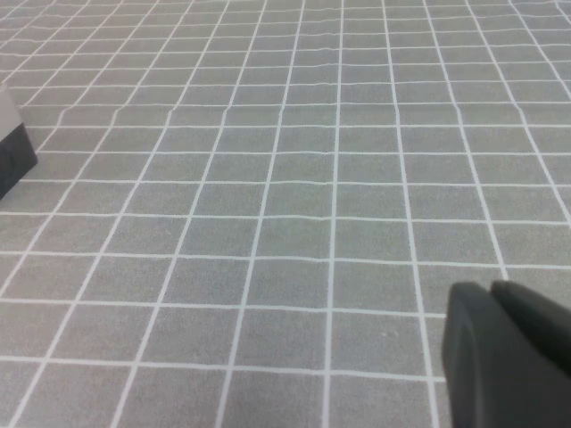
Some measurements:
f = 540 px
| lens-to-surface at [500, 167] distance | 363mm. |
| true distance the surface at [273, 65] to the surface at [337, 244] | 258mm. |
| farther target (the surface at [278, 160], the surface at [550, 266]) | The surface at [278, 160]. |
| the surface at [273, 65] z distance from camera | 516mm. |
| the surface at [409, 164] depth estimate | 376mm. |
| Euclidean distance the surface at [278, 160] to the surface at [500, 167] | 152mm. |
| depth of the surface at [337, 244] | 320mm. |
